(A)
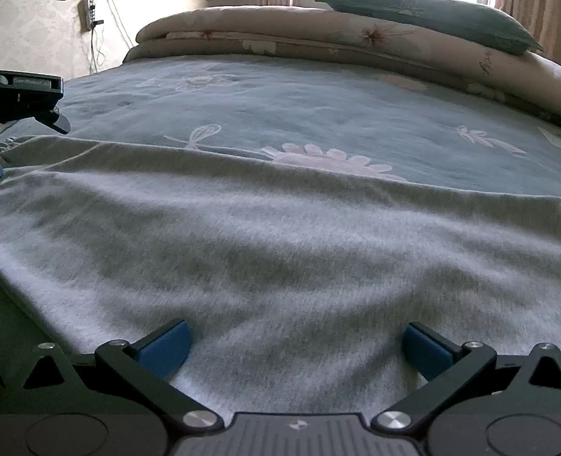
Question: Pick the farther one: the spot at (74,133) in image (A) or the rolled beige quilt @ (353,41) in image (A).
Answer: The rolled beige quilt @ (353,41) in image (A)

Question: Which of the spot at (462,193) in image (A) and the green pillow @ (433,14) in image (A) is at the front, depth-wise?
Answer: The spot at (462,193) in image (A)

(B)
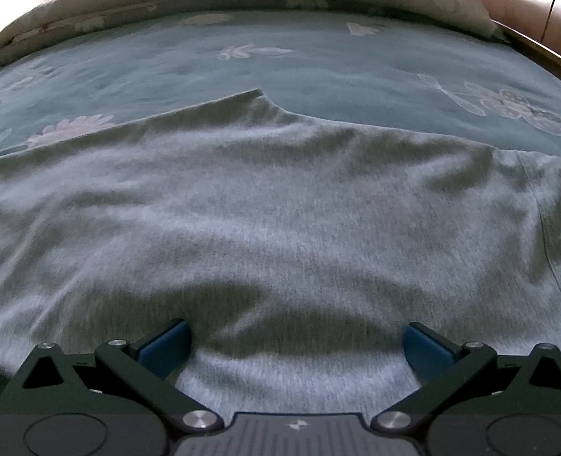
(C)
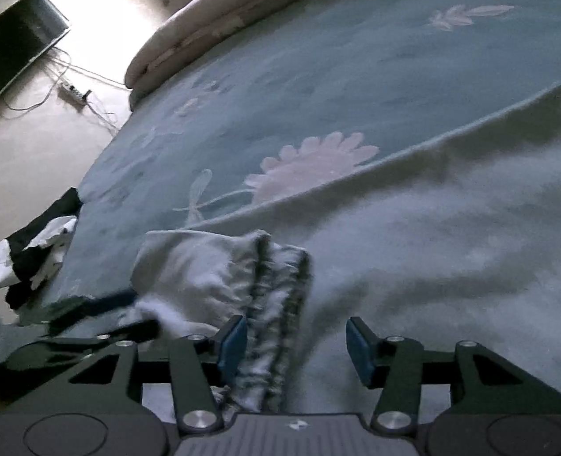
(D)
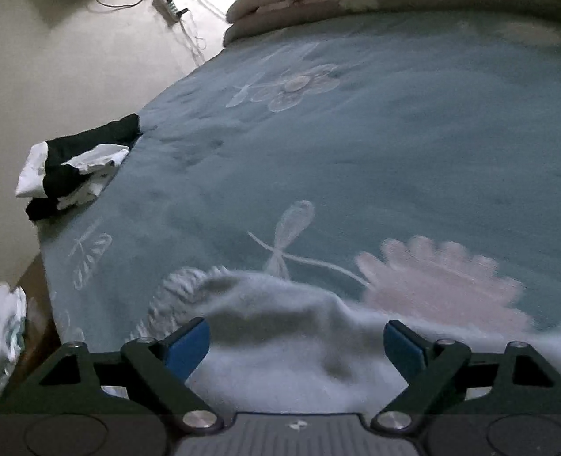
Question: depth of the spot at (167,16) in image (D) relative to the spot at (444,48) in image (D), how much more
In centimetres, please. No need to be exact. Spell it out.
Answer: One hundred two centimetres

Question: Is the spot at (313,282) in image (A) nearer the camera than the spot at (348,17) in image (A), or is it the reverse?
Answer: The spot at (313,282) in image (A)

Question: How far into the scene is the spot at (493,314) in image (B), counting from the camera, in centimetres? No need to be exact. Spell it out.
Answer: Thirteen centimetres

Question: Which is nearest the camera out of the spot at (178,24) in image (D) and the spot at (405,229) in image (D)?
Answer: The spot at (405,229) in image (D)

